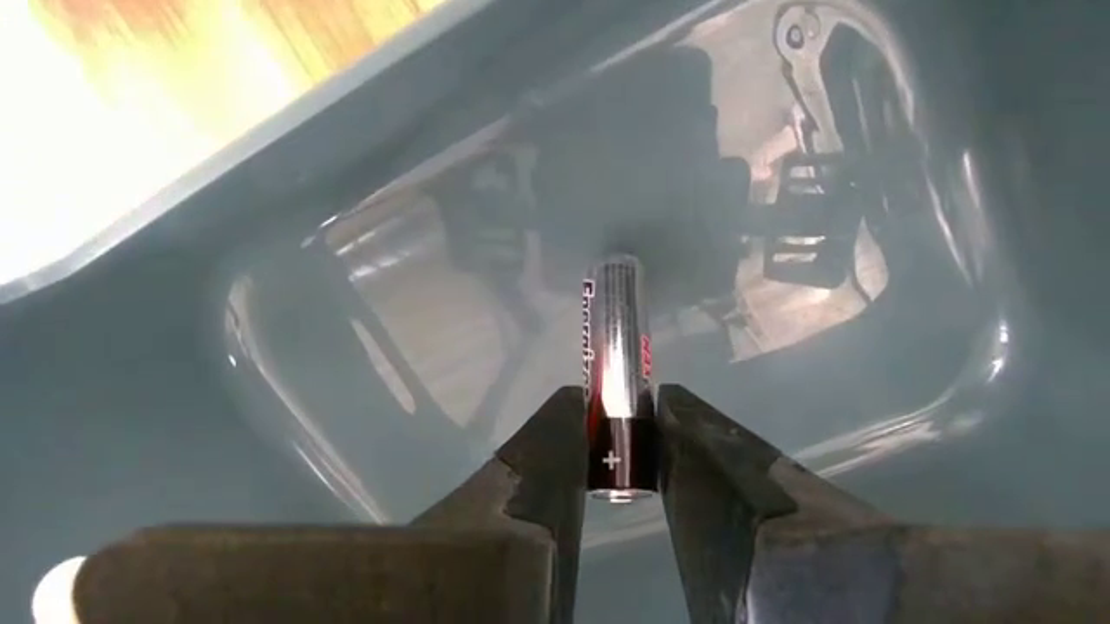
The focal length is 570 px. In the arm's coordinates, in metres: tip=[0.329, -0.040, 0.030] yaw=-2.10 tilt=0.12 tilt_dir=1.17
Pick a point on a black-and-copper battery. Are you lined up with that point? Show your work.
Black-and-copper battery: pixel (621, 430)
Going straight down, the gripper lands at: (615, 412)
Error right in the picture ≈ 0.001 m
Error up in the picture ≈ 0.005 m (measured parallel to the ground, though from here the point appears below the landing spot)
Picture right, in the arm's axes = (cos(yaw), sin(yaw)) = (cos(-2.10), sin(-2.10)) = (-0.505, -0.863)
Picture up, in the arm's axes = (-sin(yaw), cos(yaw)) = (0.863, -0.505)
Move = error right × picture right + error up × picture up = 0.001 × (-0.505, -0.863) + 0.005 × (0.863, -0.505) = (0.004, -0.003) m
Goal = tip + move = (0.329, -0.040) + (0.004, -0.003) = (0.333, -0.043) m
Length of the move = √(0.004² + (-0.003)²) = 0.005 m
Lined up (within 0.02 m)? 0.005 < 0.02, so yes
